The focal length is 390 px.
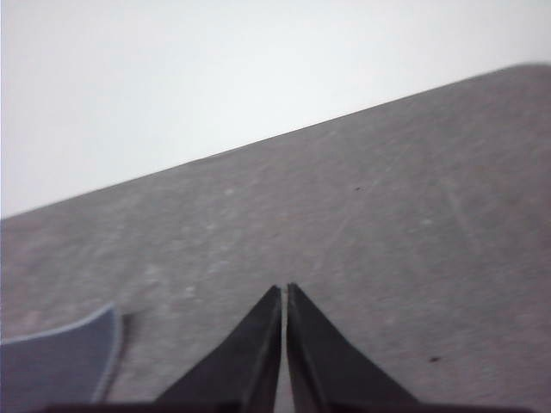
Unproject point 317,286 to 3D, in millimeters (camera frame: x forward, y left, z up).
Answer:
(330, -29, -69)

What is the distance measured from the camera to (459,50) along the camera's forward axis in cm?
65.2

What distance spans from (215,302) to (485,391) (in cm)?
22.2

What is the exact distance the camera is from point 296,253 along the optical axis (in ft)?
1.254

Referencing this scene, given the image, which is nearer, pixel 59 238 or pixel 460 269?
pixel 460 269

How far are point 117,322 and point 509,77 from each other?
0.655 metres

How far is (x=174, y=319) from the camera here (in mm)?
350

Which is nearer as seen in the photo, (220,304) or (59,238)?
(220,304)

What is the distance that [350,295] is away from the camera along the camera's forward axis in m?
0.310

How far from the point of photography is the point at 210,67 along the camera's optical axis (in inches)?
26.38

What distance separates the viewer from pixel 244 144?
735 millimetres

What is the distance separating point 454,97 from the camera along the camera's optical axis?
2.026 ft

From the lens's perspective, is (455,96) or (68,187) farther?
(68,187)

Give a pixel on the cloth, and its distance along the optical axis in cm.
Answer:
(59, 366), 34.2 cm

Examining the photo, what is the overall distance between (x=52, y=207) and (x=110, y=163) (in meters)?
0.140

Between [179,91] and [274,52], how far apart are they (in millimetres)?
180

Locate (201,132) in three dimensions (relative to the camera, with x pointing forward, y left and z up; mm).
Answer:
(724, 152, 136)

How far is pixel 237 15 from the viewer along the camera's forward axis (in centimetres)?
63.1
